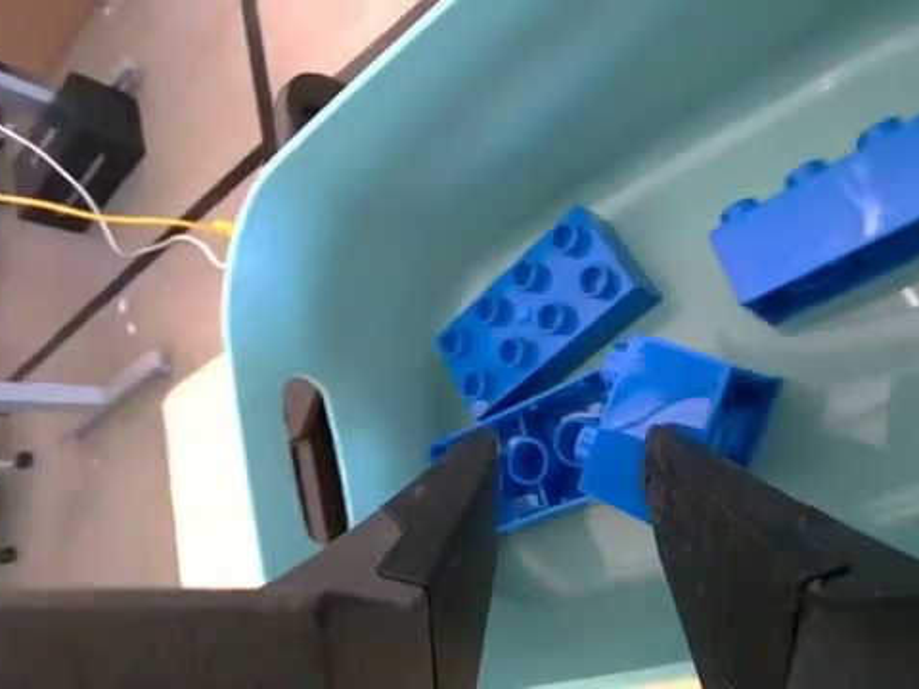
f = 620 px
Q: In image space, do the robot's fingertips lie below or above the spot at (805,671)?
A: above
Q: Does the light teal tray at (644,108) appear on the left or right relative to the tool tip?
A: right
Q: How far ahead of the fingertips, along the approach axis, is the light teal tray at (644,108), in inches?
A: 3.0
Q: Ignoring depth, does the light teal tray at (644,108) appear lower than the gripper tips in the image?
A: no
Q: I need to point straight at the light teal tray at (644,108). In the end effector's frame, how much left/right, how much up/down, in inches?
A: 0.8 to the right, 2.3 up
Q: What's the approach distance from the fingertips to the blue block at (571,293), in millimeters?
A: 71
